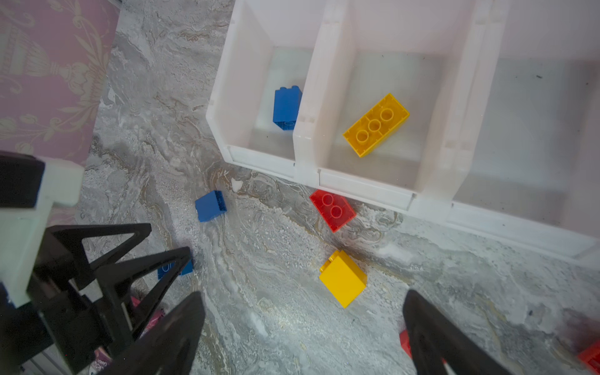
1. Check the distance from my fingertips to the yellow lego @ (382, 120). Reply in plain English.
0.196 m, roughly.
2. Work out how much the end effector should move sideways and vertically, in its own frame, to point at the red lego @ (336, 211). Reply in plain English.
You'd move 0.042 m right and 0.048 m down.
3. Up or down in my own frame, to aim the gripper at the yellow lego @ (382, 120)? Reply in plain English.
It's up in the gripper's frame.
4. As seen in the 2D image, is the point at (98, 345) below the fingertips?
Yes.
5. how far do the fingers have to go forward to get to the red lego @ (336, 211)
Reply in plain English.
0.139 m.
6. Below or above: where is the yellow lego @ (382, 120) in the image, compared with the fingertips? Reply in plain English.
The yellow lego @ (382, 120) appears above the fingertips in the image.
